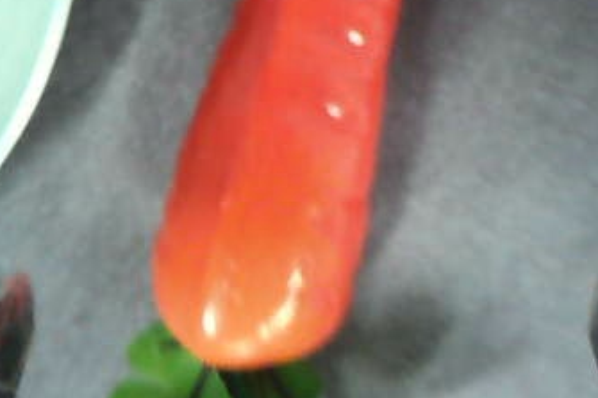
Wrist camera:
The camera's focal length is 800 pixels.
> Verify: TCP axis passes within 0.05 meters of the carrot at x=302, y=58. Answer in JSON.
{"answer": true}
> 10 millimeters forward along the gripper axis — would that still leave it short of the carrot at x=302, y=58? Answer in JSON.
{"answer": true}
